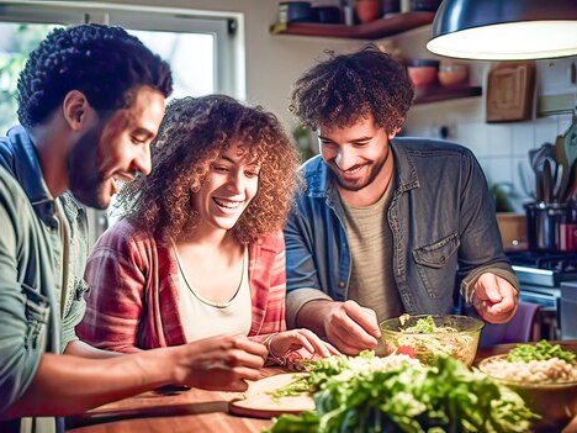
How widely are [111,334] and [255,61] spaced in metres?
2.93

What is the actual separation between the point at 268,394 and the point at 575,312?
1.87 meters

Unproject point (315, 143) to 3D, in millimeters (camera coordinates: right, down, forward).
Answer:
(151, -416, 4524)

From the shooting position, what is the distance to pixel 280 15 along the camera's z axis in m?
4.32

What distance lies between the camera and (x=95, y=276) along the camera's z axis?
1.74m

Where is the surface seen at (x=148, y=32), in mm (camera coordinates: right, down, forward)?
(-765, -1004, 4277)

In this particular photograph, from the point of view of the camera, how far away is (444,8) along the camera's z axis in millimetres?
1677

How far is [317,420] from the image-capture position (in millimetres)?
1039

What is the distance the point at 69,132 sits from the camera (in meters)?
1.15

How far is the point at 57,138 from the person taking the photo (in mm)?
1163

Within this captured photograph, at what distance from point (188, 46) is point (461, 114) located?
1.55 m

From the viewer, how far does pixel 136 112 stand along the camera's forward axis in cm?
115

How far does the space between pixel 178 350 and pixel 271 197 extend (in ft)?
2.69

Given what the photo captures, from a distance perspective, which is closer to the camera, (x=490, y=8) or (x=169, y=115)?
(x=490, y=8)

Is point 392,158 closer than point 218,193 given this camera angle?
No

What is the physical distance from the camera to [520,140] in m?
3.90

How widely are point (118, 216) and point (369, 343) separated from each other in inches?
27.8

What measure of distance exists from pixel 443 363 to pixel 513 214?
9.65 feet

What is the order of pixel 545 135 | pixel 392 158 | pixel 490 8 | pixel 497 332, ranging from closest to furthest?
pixel 490 8 < pixel 392 158 < pixel 497 332 < pixel 545 135

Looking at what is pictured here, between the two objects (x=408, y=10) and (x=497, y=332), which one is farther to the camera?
(x=408, y=10)

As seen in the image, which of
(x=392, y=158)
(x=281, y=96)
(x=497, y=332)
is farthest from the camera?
(x=281, y=96)

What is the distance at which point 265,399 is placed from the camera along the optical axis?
1.42 m

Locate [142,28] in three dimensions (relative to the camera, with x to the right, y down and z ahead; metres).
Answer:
(-0.79, -1.02, 4.24)
